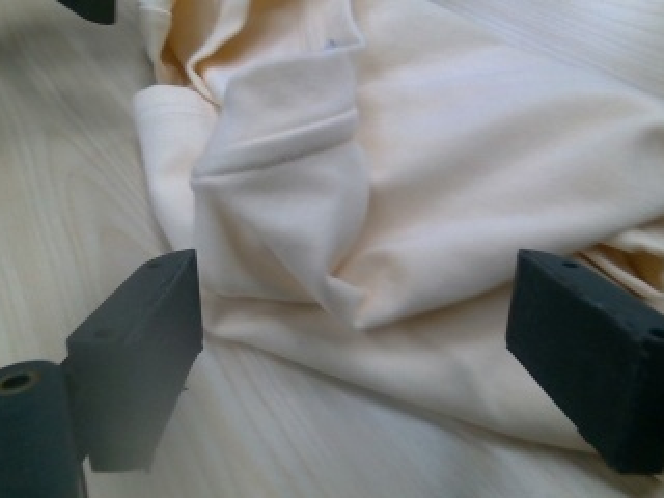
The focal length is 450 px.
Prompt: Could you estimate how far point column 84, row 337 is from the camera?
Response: Its depth is about 6.4 centimetres.

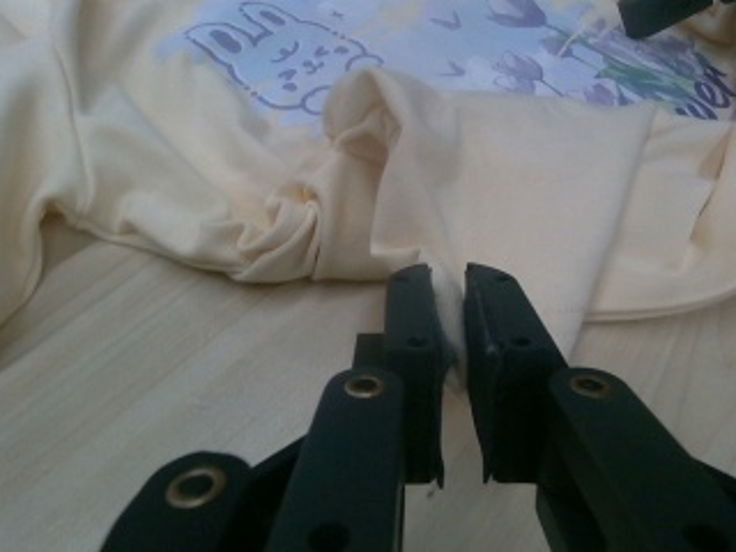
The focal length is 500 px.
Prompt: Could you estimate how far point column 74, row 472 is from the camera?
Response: Its depth is about 11.7 centimetres.

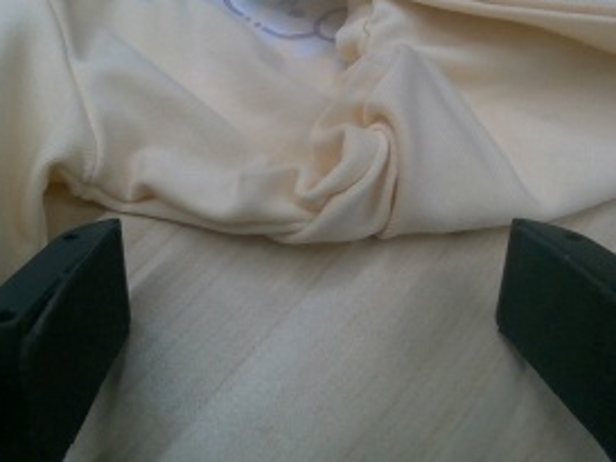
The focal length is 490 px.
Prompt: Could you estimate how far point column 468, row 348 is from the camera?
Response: Its depth is about 10.3 centimetres.

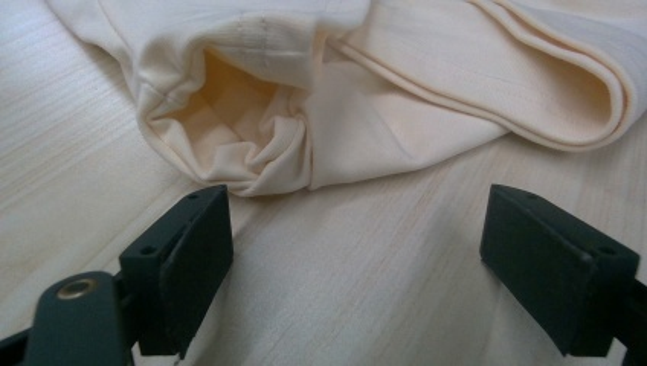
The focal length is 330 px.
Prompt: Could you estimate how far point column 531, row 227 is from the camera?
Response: Its depth is about 7.1 centimetres.

